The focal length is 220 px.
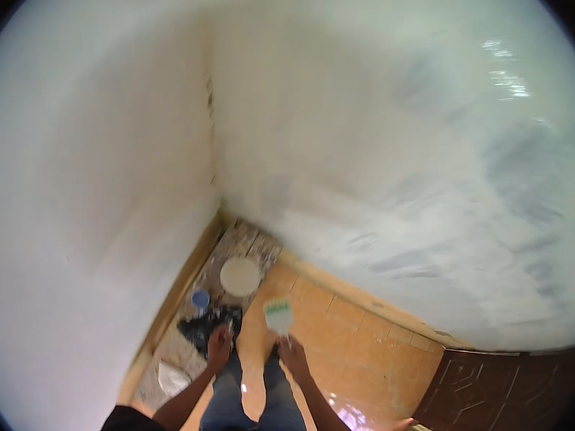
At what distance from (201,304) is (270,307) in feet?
1.406

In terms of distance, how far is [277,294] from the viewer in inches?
54.07

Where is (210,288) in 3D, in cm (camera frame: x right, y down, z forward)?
(-32.5, 30.7, 85.8)

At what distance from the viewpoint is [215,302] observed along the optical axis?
83.5cm

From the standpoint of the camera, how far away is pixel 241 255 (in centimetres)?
93.7

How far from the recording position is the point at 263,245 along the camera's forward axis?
37.92 inches

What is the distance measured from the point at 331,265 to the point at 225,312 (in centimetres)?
51.6

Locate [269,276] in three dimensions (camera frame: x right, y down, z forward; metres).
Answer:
(-0.115, 0.397, 1.404)

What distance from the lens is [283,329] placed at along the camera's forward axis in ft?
1.680

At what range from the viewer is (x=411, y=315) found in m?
1.096

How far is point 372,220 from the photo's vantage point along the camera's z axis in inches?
21.73

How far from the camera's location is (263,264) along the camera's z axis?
954 millimetres

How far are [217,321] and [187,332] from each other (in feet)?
0.467

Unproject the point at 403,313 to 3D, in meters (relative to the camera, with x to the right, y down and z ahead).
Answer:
(0.737, 0.610, 1.154)

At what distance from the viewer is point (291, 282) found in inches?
55.98
